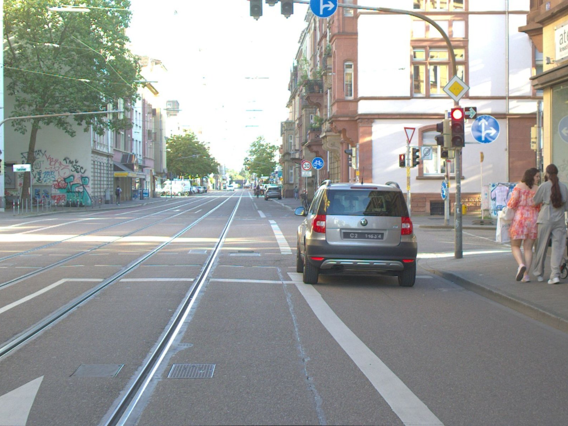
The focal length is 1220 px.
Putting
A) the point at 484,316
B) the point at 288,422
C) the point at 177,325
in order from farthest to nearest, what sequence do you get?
the point at 484,316
the point at 177,325
the point at 288,422

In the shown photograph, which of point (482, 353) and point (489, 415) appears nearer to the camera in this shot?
point (489, 415)

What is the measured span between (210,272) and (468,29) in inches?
1525

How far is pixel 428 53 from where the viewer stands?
58.2 m

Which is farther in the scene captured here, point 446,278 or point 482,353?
point 446,278

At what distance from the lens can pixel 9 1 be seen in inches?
3067

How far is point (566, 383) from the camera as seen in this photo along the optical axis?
961 centimetres

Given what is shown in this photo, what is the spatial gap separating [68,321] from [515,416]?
620 cm

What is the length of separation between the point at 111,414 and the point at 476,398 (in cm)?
267

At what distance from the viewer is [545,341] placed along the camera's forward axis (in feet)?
42.4

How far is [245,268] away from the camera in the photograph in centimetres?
2332

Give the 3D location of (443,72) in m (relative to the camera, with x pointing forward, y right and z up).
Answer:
(58.41, 7.65, 6.72)

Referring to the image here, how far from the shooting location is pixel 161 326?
12879mm

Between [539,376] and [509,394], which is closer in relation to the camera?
[509,394]

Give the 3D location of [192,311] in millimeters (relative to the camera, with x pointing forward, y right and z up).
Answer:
(14294, -1074, -1152)

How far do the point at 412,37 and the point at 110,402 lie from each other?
168 ft

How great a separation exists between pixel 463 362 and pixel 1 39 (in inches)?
2765

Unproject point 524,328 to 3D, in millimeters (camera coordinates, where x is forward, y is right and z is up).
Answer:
(14116, 2791, -1333)

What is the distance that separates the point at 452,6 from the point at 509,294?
42.7 metres

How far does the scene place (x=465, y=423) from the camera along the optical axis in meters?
7.82

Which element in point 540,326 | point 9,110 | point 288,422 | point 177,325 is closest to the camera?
point 288,422

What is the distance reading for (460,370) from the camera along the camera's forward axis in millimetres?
10309

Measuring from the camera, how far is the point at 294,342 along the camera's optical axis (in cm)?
1189
